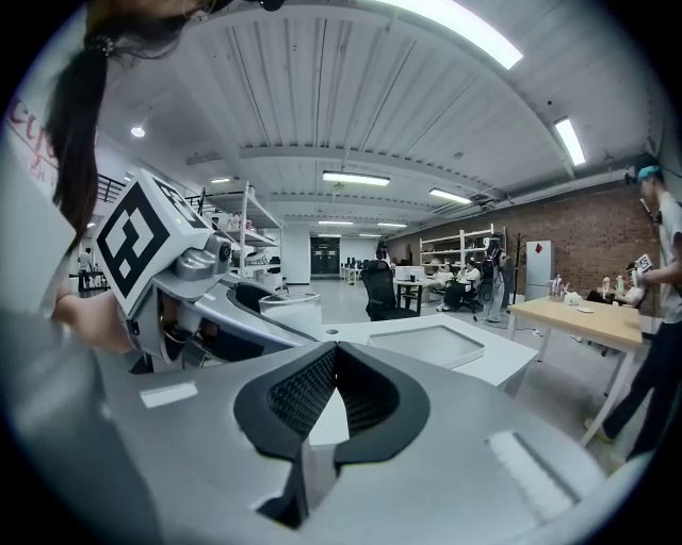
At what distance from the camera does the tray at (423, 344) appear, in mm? 502 millimeters.
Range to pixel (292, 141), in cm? 184.8 centimeters.
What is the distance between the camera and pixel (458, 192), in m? 3.020 meters.
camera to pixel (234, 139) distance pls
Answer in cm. 159.0 centimeters.
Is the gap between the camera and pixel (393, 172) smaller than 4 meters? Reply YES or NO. YES.
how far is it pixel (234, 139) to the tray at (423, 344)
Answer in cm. 287.7 centimeters.
